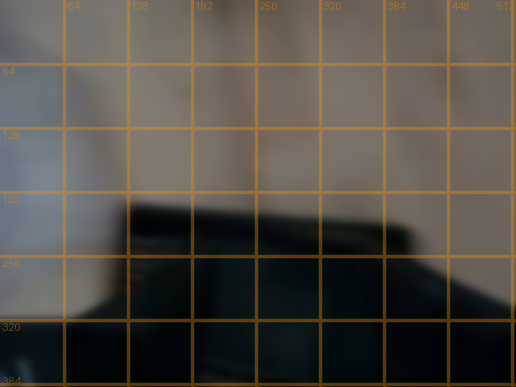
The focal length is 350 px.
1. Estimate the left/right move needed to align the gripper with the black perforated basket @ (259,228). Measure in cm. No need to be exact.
1 cm left.
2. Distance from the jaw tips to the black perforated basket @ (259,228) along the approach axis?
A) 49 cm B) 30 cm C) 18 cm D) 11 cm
D
